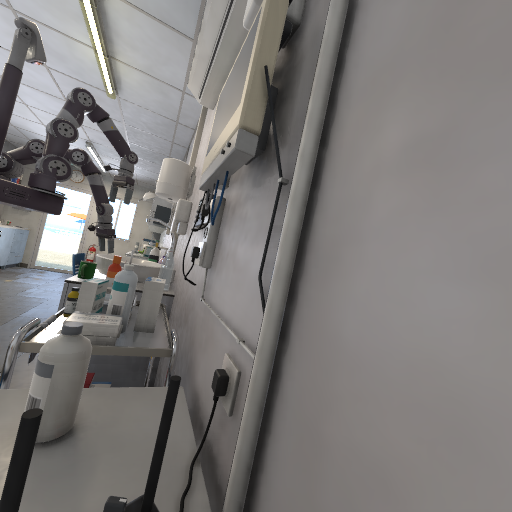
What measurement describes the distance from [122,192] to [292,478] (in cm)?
700.5

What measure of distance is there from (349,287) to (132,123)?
3591 millimetres

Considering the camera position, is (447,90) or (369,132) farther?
(369,132)

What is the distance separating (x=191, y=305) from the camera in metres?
0.966

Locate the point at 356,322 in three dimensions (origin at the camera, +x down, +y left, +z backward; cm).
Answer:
(6.7, -10.1, -23.8)

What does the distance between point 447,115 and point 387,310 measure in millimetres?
173

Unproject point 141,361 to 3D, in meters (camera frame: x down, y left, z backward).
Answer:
(0.619, 0.672, -1.392)

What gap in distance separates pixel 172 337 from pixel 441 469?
762 mm

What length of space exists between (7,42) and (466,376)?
3.487m

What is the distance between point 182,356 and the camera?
916mm

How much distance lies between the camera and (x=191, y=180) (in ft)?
5.898

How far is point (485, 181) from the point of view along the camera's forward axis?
167mm

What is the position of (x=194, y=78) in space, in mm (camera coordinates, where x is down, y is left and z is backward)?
(-1110, 385, -1484)

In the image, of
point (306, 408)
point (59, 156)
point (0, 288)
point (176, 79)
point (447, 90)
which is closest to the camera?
point (447, 90)

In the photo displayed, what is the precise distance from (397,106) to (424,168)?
0.090 m

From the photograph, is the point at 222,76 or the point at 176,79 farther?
the point at 176,79

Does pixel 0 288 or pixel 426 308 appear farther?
pixel 0 288

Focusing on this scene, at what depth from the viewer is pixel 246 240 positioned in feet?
1.843

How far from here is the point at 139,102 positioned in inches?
97.70

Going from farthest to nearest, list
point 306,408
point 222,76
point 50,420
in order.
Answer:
point 222,76
point 50,420
point 306,408

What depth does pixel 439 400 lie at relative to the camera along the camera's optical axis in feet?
0.538

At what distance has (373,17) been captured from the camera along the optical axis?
0.315 m

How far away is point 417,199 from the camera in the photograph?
208 millimetres
